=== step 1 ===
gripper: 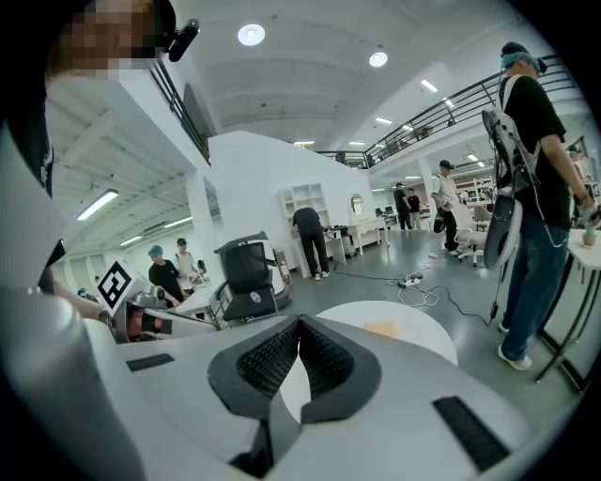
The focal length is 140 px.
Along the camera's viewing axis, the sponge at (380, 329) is 0.35m out.
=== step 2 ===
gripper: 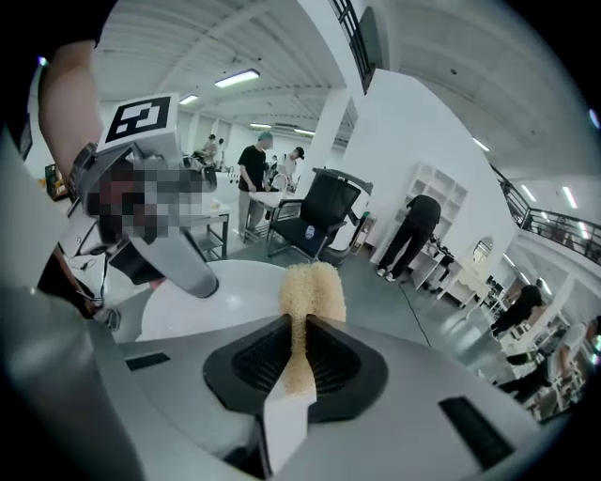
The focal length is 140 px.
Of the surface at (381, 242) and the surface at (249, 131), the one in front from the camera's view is the surface at (381, 242).
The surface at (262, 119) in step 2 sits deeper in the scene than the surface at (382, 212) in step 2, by 1.54m.
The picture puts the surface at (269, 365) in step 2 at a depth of 0.08m.
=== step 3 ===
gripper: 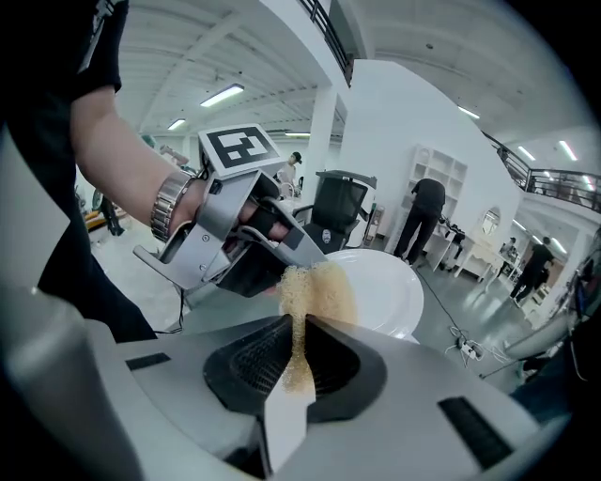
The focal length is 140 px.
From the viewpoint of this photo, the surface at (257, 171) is 0.10m away.
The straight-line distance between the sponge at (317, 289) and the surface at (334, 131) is 4.98m.
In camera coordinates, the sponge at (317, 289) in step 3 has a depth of 0.11m.
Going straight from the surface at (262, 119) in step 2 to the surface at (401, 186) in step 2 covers 4.79m.
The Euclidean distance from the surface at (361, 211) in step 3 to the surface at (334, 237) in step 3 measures 0.43m.
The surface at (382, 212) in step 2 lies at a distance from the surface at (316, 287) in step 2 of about 2.71m.
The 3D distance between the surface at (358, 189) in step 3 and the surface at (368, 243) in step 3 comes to 1.19m.
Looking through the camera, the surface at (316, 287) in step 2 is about 0.11m away.
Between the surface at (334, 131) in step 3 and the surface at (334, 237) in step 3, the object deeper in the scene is the surface at (334, 131) in step 3.
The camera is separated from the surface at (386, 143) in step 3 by 1.93m.
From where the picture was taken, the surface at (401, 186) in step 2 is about 2.04m away.
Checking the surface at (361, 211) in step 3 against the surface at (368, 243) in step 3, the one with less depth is the surface at (361, 211) in step 3.
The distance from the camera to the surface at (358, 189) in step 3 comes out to 1.26m.
